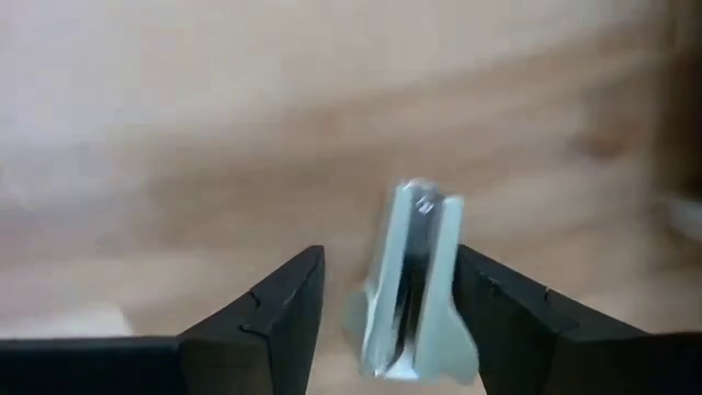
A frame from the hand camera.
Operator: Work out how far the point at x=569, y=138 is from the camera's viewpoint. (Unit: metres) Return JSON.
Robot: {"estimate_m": 0.123}
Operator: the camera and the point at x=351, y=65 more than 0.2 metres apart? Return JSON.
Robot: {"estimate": false}
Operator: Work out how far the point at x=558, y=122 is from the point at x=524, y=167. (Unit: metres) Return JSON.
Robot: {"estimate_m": 0.019}
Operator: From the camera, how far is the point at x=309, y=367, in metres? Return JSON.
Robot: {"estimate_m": 0.087}
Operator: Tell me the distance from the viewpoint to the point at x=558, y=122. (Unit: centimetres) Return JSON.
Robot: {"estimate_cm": 12.1}
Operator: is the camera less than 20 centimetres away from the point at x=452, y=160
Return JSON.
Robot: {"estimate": true}
